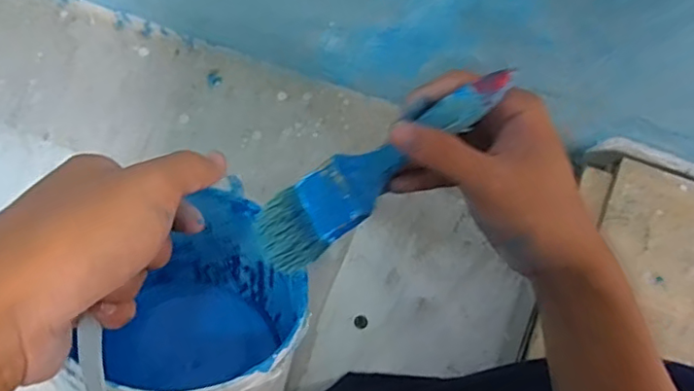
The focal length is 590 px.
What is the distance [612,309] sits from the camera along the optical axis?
33.2cm

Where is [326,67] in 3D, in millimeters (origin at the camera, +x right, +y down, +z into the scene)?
(-26, -157, 719)

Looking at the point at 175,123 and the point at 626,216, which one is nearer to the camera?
the point at 626,216

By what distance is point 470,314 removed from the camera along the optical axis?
26.25 inches

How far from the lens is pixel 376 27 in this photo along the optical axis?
1.961 feet

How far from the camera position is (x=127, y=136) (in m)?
0.766

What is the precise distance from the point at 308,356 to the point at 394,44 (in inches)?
13.88

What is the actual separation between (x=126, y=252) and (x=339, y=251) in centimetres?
48.6

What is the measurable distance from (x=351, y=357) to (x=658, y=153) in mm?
393

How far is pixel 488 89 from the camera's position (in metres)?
0.320

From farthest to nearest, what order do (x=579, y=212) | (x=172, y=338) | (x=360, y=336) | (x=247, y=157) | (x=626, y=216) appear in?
(x=247, y=157) > (x=360, y=336) > (x=626, y=216) > (x=172, y=338) > (x=579, y=212)

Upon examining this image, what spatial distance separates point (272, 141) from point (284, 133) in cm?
1.8

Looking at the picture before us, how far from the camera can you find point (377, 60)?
64.8 cm

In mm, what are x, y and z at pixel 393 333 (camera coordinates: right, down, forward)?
(52, 155, 661)

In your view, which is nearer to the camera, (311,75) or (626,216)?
(626,216)

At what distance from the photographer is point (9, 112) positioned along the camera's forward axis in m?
0.781

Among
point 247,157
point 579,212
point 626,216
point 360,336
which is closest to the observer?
point 579,212

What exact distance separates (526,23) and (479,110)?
23.0 centimetres

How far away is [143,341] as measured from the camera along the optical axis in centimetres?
47.9

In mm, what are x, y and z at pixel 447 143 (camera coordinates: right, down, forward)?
(54, -28, 318)

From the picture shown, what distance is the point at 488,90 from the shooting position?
32.0cm

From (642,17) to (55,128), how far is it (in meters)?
0.689

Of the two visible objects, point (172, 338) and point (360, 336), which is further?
point (360, 336)
